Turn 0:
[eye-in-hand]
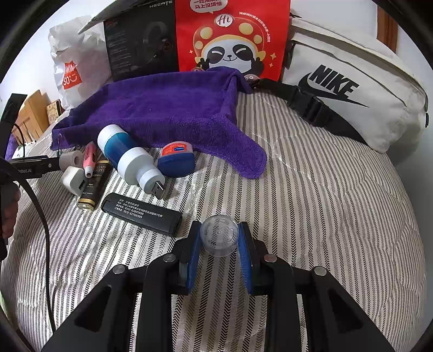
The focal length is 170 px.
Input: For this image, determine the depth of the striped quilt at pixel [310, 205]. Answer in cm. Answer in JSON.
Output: {"estimate_cm": 14.0}
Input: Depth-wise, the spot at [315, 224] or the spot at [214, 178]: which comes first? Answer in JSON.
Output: {"estimate": "spot at [315, 224]"}
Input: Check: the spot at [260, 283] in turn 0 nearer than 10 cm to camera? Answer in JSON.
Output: {"estimate": true}
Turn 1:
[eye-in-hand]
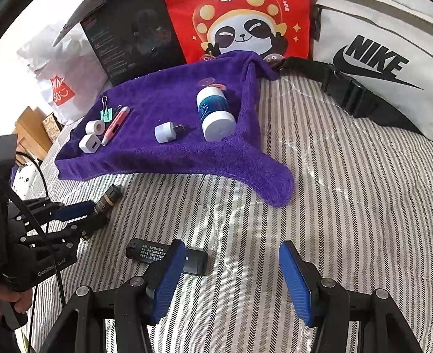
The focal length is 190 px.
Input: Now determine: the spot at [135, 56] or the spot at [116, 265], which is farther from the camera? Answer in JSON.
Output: {"estimate": "spot at [135, 56]"}
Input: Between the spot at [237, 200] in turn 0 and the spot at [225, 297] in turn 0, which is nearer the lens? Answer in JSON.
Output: {"estimate": "spot at [225, 297] in turn 0"}
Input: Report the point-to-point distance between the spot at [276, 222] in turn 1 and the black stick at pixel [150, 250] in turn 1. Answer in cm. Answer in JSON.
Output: {"estimate_cm": 11.2}
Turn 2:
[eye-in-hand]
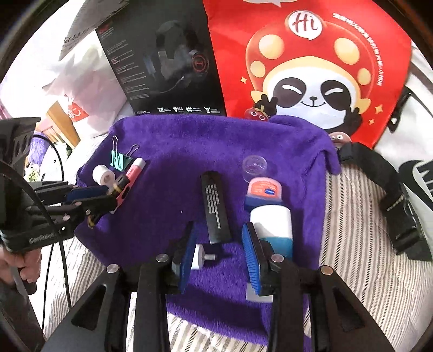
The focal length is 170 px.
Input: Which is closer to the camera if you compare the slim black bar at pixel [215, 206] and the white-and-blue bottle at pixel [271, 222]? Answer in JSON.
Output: {"estimate": "white-and-blue bottle"}
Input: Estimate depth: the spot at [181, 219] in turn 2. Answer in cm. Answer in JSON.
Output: {"estimate_cm": 17.0}
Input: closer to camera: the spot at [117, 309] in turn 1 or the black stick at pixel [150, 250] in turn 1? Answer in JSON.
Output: {"estimate": "spot at [117, 309] in turn 1"}
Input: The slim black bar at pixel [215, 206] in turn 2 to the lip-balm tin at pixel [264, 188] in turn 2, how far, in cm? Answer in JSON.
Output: {"estimate_cm": 4.9}
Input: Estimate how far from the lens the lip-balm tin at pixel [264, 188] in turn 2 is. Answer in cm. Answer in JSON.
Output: {"estimate_cm": 15.1}
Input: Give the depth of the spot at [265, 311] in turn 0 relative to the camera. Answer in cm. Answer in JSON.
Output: {"estimate_cm": 8.7}
